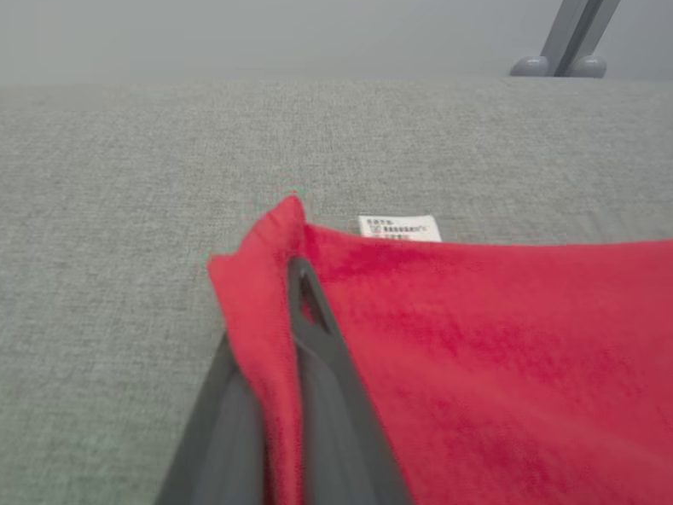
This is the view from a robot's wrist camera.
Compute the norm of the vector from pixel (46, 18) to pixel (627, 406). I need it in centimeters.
61
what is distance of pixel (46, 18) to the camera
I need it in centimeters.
44
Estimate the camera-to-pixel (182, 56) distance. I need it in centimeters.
48
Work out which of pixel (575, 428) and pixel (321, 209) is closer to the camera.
pixel (575, 428)
